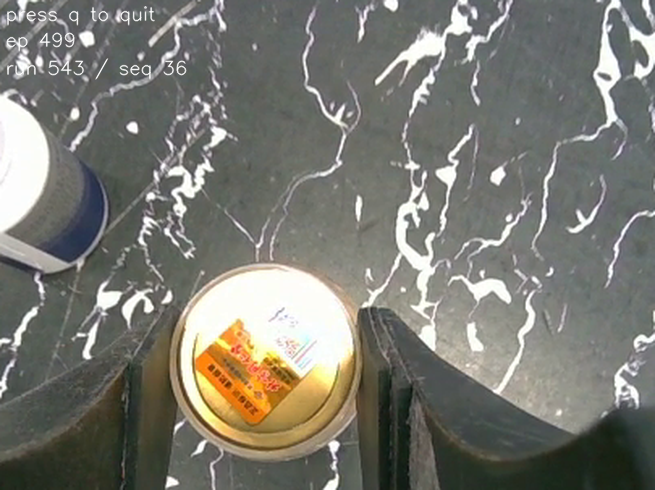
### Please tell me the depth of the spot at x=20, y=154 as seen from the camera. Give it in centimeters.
19.3 centimeters

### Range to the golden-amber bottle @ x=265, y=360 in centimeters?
12.9 centimeters

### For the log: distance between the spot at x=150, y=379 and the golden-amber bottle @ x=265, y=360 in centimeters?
2.6 centimeters

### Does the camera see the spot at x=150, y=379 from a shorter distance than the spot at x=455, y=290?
yes

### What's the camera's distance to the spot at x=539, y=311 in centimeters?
25.3 centimeters

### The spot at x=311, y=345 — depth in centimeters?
13.1 centimeters

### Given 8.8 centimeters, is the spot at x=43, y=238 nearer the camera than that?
no

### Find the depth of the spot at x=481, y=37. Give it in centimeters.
27.9 centimeters

